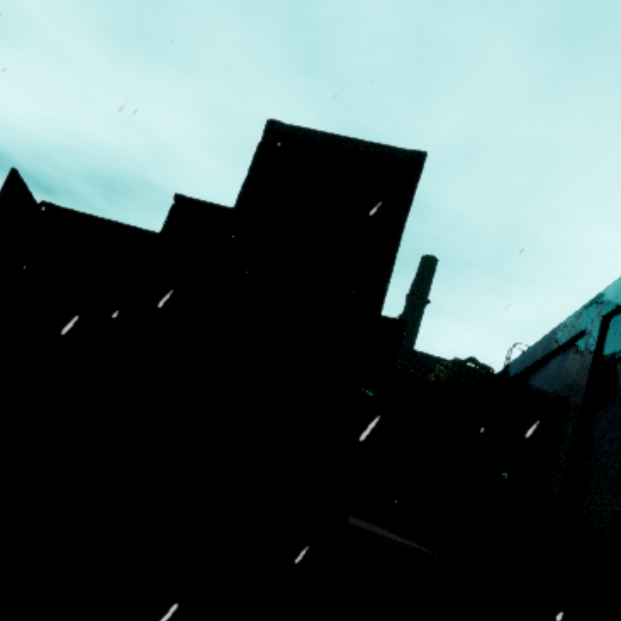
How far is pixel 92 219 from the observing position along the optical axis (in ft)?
24.1

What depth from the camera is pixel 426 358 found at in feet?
88.9

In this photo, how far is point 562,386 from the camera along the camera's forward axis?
18.0 metres

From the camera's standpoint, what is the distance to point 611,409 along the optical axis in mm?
14061
